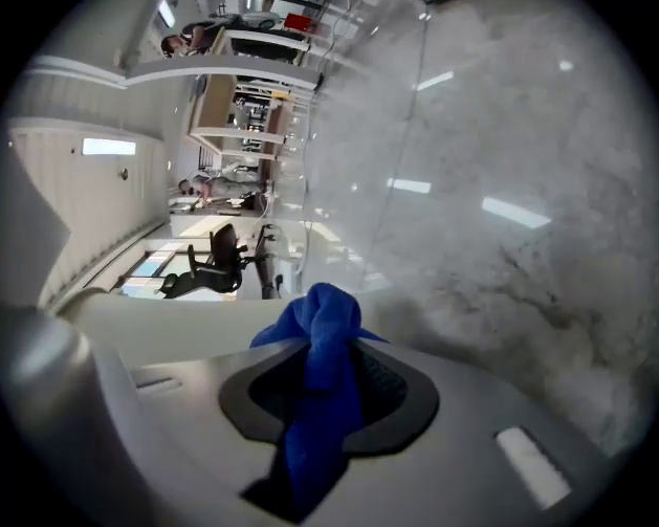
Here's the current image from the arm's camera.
The point at (237, 270) is at a depth of 1249 mm.
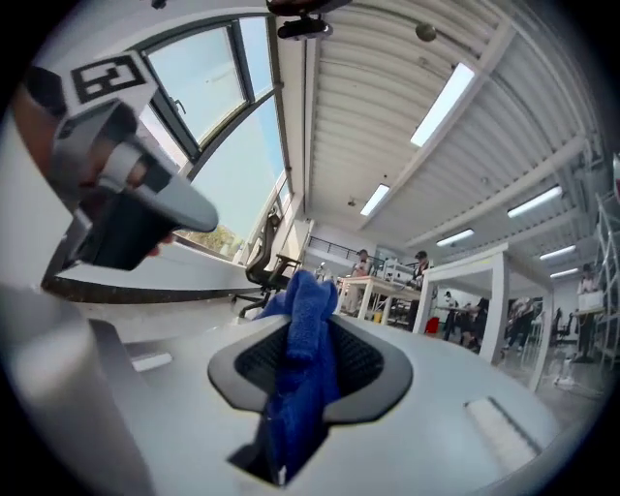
The point at (303, 112) is at a depth of 1707 mm.
